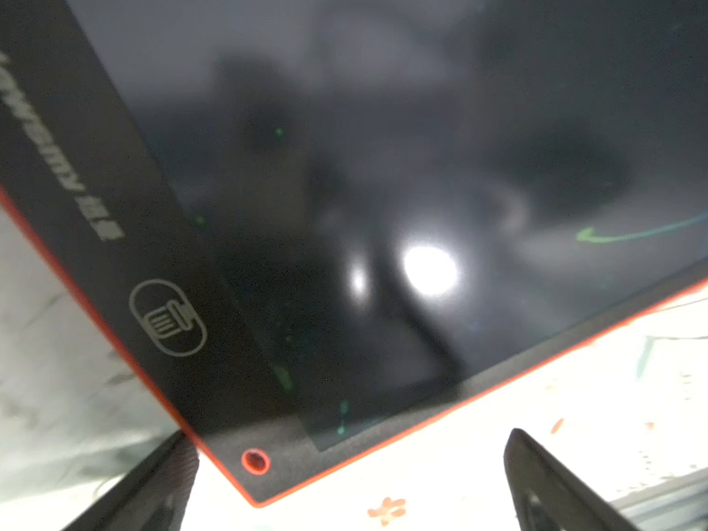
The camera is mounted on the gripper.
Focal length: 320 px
(1) From the viewpoint of this shot, is pixel 532,365 under 25 cm away?
Solution: yes
(2) From the viewpoint of this shot, is pixel 372,177 under 4.7 cm away?
Solution: no
(3) From the viewpoint of this shot, is pixel 264,444 under 16 cm away?
Solution: yes
(4) From the viewpoint of this shot, is pixel 247,138 under 4 cm away?
Solution: no
